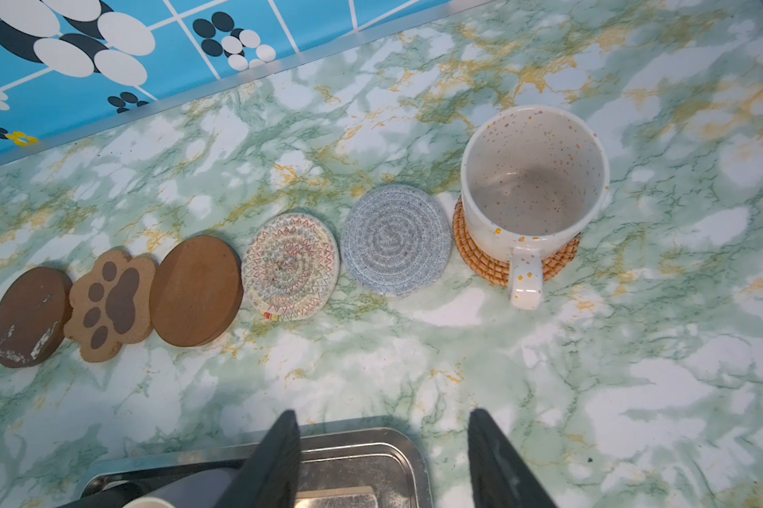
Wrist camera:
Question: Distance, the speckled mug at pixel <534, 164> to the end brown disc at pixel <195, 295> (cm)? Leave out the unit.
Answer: 34.8

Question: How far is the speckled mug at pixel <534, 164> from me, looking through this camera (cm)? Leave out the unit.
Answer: 29.4

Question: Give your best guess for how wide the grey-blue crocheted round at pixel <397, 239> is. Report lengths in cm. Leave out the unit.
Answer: 10.6

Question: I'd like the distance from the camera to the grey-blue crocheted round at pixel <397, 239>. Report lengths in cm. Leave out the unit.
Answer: 33.1

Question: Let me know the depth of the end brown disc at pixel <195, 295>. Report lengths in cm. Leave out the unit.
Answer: 35.9

